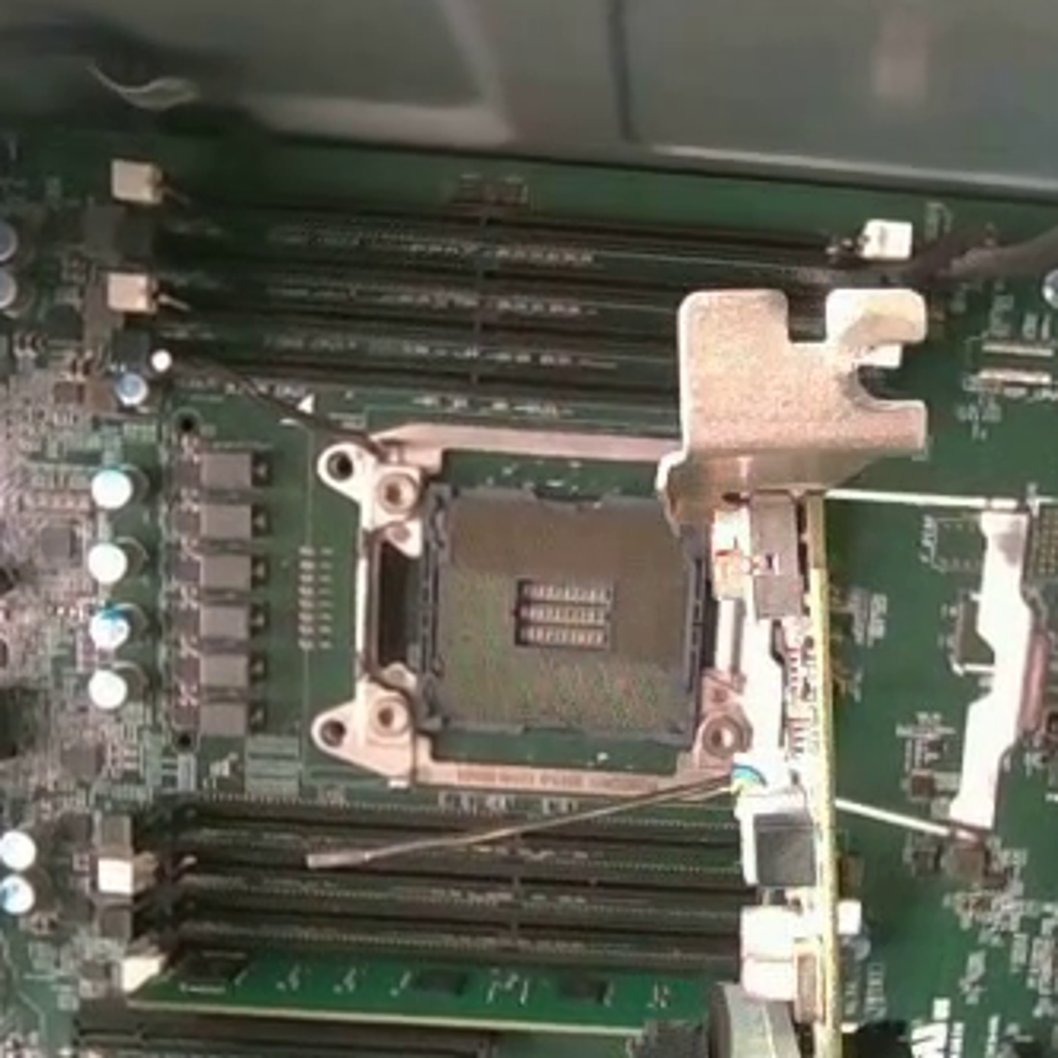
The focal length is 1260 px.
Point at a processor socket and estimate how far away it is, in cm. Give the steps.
Pixel: (535, 614)
Edges: (356, 612), (709, 620)
Span in pixels = √((709 − 356)² + (620 − 612)²) = 353 px
Physical span ≈ 7.3 cm
Depth = focal length × physical span / span in pixels = 1260 × 7.3 / 353 = 26.1 cm
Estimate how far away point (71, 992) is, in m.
0.275
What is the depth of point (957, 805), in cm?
22.9
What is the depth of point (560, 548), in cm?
26.2
